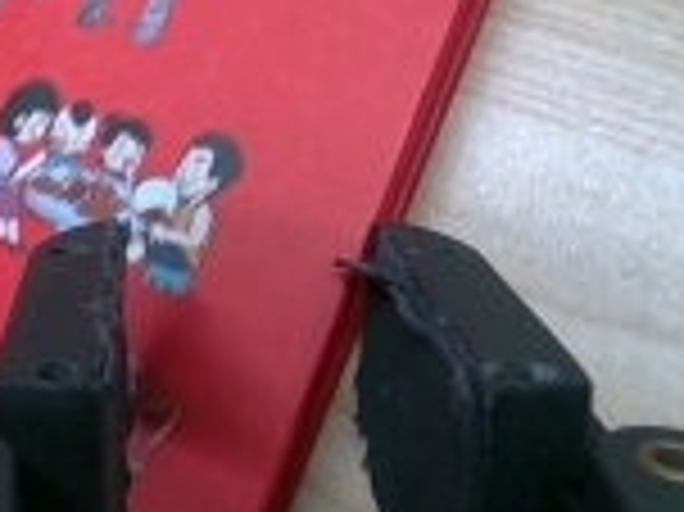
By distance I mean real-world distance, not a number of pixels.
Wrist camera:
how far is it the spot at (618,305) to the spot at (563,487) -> 4.1 centimeters
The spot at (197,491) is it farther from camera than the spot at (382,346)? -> Yep
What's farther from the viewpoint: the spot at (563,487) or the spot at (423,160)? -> The spot at (423,160)
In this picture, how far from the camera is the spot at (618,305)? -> 11.1 centimeters
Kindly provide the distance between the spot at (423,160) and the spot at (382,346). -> 3.3 centimeters
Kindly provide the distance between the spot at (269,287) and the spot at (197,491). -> 2.8 centimeters
